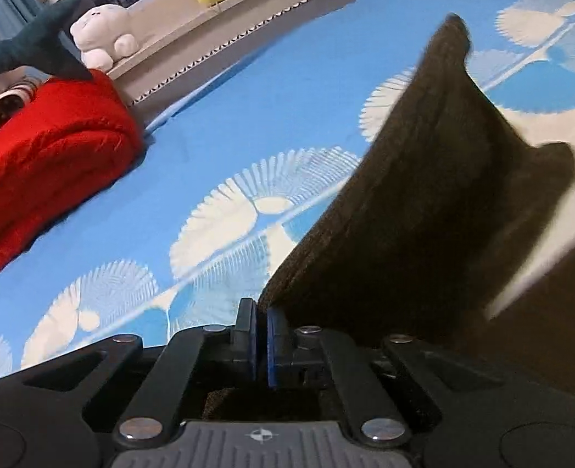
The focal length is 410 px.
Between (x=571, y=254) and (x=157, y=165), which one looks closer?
(x=571, y=254)

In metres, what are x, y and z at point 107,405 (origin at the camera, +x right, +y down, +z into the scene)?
(-0.034, 0.033, 0.068)

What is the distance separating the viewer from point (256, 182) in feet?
1.826

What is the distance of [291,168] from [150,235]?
23.3 cm

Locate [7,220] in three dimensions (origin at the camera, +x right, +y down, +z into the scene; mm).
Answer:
(-623, -23, 767)

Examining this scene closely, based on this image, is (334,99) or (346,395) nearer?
(346,395)

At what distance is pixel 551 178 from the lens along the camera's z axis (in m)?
0.313

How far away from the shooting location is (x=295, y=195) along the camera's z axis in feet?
1.623

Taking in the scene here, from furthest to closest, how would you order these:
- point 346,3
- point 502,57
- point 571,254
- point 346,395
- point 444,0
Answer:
point 346,3 → point 444,0 → point 502,57 → point 571,254 → point 346,395

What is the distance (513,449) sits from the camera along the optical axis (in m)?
0.051

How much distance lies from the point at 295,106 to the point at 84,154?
439 millimetres

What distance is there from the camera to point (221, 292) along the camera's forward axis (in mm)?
435

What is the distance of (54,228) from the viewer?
0.823 meters

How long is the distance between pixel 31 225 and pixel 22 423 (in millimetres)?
915

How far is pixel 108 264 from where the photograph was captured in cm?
59.2

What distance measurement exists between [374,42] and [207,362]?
766mm

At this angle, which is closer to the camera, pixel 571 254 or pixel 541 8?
pixel 571 254

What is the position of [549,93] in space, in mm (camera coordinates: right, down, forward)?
(316, -162, 397)

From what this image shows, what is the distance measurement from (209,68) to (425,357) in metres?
1.153

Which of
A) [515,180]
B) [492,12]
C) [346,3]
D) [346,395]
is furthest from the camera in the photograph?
[346,3]

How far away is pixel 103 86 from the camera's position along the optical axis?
35.98 inches

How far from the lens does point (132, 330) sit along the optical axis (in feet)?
1.503

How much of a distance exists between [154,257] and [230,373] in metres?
0.483
